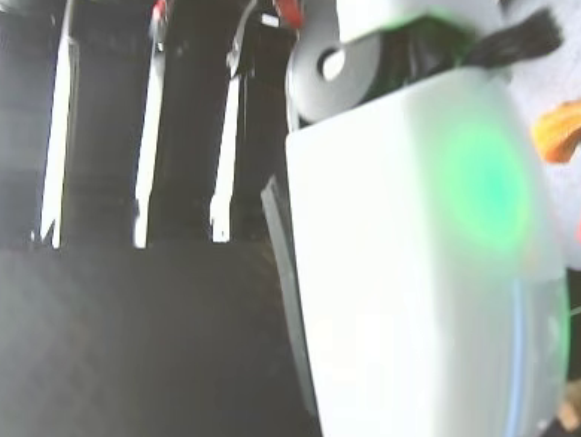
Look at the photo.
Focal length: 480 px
- Tell me if point (575, 403) is nearer to the camera than 600 mm. True or false?
= False
- For point (526, 85) and point (574, 64), which is farther from the camera?
= point (526, 85)
- From point (574, 64), how far is point (575, 403) in millimetres? Leave out the unit.
= 986
- Can you tell how far point (511, 14) is from the camera in millimetres? Leave out the unit.
= 201
